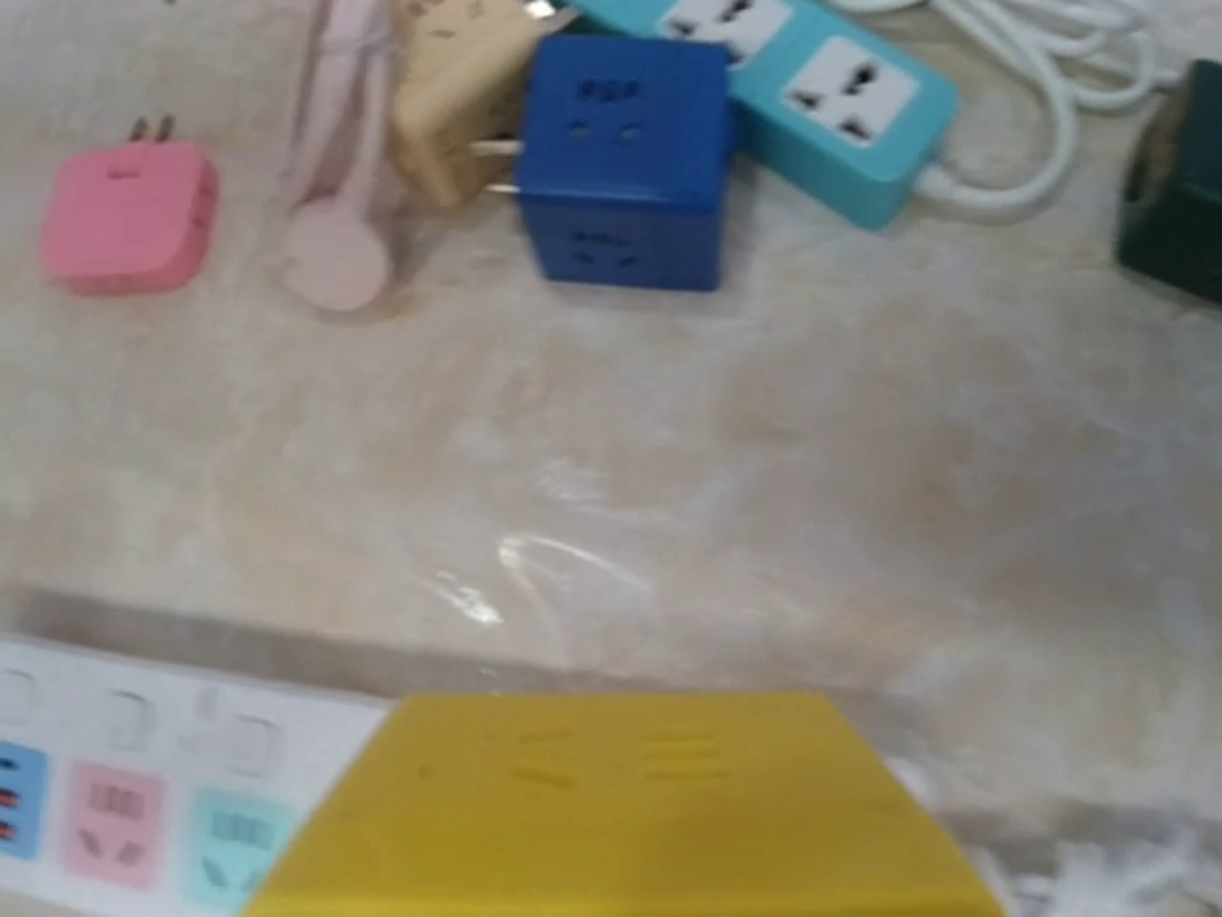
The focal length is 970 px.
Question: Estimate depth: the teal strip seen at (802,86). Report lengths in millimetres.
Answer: about 299 millimetres

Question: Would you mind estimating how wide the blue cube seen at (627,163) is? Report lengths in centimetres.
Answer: about 6.0 centimetres

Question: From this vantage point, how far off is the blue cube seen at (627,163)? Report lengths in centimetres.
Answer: about 26.4 centimetres

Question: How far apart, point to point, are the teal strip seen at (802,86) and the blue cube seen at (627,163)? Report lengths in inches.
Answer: about 3.0 inches

